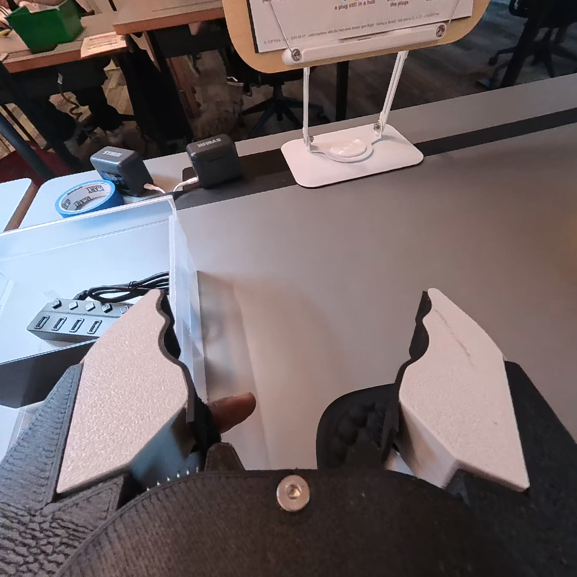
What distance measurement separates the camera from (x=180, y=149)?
1.975 m

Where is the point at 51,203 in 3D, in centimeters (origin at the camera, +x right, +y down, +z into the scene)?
(-41.8, -14.7, 51.3)

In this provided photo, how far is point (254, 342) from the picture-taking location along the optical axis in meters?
0.298

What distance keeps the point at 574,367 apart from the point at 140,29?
174.1 cm

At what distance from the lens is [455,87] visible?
2.305 meters

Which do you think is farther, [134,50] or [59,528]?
[134,50]

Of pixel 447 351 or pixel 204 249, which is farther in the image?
pixel 204 249

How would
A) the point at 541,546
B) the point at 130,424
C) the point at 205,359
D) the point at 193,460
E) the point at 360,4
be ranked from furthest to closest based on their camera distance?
1. the point at 360,4
2. the point at 205,359
3. the point at 193,460
4. the point at 130,424
5. the point at 541,546

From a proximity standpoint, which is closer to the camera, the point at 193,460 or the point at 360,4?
the point at 193,460

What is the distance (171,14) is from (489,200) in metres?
1.489

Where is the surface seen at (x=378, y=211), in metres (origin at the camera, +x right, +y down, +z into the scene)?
(0.134, -0.111, 0.410)

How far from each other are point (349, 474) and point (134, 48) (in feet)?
7.764

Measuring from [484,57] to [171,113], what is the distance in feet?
9.407

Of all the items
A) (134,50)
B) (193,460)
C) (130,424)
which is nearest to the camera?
(130,424)

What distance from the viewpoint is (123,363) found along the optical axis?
0.082 metres

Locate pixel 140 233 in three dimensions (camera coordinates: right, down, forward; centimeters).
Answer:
(-16.7, -6.1, 32.4)

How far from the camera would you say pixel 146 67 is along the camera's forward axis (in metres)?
1.739

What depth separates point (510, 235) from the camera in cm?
35.5

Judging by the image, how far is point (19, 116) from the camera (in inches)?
110.03

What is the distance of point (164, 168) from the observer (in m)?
0.552

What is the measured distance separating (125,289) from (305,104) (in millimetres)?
390

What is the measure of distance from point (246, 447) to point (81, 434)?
203 millimetres

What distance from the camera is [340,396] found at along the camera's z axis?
0.253 m
